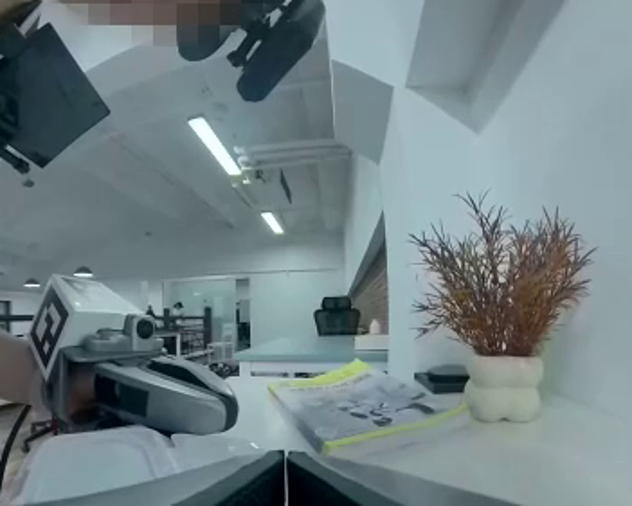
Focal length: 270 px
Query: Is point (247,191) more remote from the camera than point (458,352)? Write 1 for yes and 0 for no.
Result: 1
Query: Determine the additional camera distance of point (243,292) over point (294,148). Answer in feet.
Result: around 3.6 feet
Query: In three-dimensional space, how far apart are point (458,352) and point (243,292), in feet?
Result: around 14.5 feet
